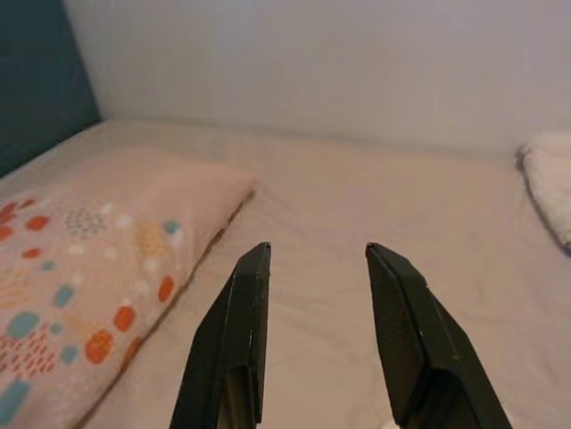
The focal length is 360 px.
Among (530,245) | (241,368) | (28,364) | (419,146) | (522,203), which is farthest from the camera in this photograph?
(419,146)

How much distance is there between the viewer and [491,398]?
0.206 feet

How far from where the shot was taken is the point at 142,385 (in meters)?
0.471

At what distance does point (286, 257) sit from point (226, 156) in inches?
15.50

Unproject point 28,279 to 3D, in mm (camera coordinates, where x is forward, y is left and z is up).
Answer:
(450, 323, -82)

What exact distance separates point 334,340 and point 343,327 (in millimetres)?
28

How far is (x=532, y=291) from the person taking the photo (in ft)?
1.969

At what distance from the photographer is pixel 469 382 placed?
65 millimetres

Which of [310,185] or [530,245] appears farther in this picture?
[310,185]

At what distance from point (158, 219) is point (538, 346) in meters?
0.593

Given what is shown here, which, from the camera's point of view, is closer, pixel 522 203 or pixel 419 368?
pixel 419 368

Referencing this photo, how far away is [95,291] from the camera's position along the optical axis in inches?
18.18

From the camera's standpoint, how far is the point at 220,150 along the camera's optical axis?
974 mm

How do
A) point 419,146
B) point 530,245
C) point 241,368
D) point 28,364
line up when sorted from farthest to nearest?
point 419,146 > point 530,245 > point 28,364 > point 241,368

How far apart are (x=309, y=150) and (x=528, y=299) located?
23.65 inches

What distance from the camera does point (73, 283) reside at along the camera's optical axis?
453mm

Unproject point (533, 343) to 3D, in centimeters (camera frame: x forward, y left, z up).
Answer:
(52.2, -35.8, -18.8)

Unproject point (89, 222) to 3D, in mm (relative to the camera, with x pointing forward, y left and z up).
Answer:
(531, 290, -13)

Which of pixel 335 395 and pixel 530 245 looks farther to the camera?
pixel 530 245

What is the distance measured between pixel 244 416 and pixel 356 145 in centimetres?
98.4

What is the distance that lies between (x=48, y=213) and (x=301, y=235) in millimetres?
431

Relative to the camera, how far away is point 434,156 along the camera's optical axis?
3.141 feet

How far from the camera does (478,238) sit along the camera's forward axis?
70.6 centimetres
